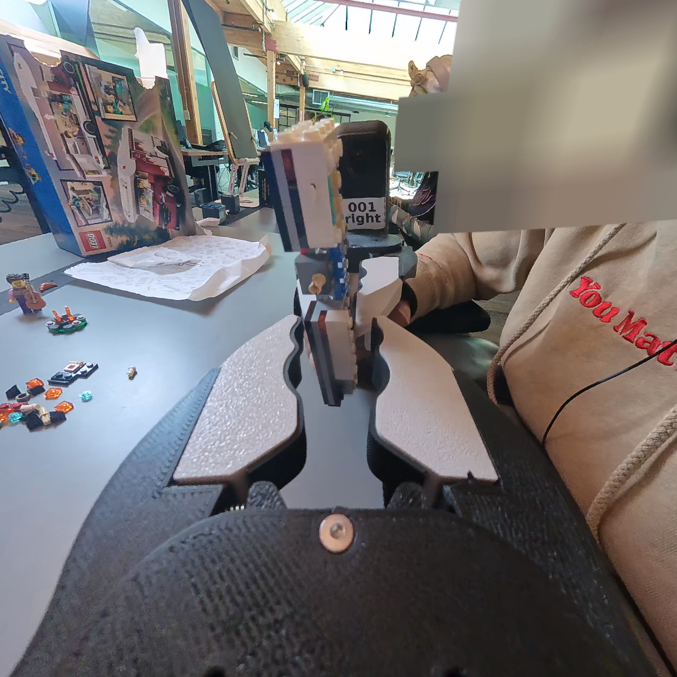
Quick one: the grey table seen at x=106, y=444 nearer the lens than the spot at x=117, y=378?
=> Yes
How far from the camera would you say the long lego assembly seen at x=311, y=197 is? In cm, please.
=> 8.9
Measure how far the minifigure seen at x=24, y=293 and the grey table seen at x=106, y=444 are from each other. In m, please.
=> 0.241
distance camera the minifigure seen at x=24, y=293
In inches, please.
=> 12.3
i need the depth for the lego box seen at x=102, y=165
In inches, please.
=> 17.6
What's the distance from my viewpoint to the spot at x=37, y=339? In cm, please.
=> 28.9
